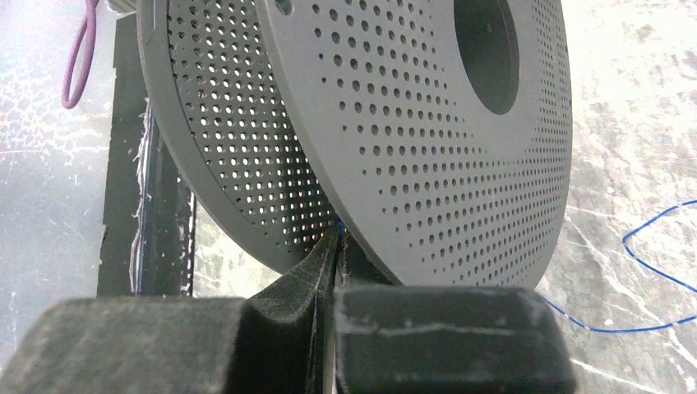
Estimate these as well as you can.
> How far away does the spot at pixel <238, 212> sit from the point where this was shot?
13.2 cm
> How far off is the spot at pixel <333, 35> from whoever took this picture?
7.7 cm
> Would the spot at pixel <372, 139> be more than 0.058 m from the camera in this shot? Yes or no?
Yes
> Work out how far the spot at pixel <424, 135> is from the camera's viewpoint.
10.0 cm
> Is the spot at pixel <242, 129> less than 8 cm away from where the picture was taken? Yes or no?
No
